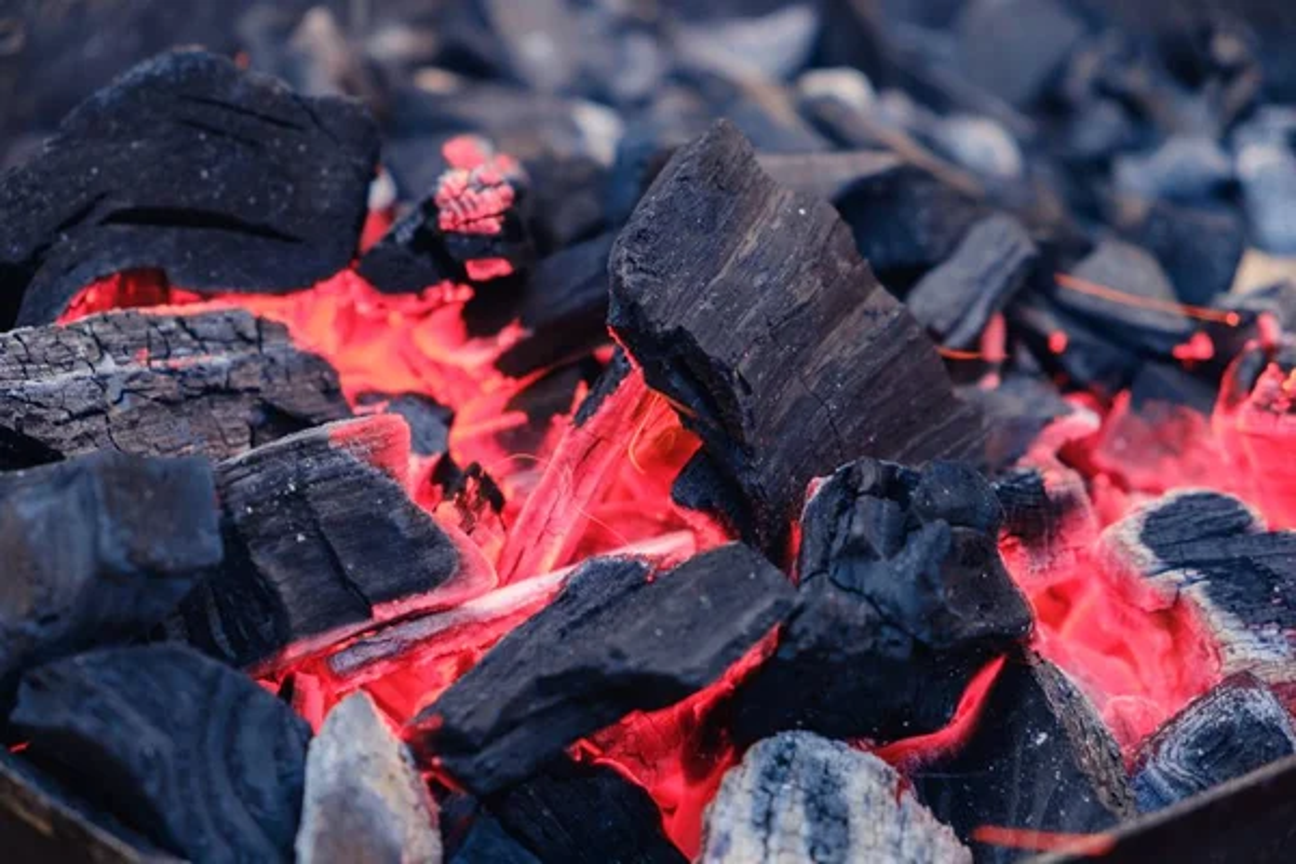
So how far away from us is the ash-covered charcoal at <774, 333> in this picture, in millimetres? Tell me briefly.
From the viewpoint of this photo, the ash-covered charcoal at <774, 333> is 380 millimetres away.
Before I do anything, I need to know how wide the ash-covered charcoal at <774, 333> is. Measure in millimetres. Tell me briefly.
Side to side, the width of the ash-covered charcoal at <774, 333> is about 48 millimetres.
